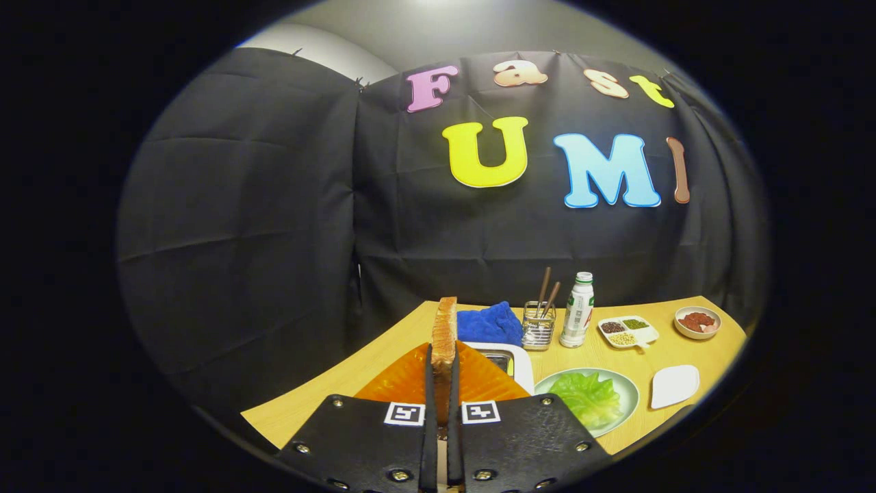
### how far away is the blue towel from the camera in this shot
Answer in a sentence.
The blue towel sits 490 mm from the camera.

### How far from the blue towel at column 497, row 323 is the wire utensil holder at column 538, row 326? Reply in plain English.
Straight-line distance, the wire utensil holder at column 538, row 326 to the blue towel at column 497, row 323: 95 mm.

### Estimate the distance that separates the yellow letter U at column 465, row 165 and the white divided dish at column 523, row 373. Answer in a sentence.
A string stretched from the yellow letter U at column 465, row 165 to the white divided dish at column 523, row 373 would measure 755 mm.

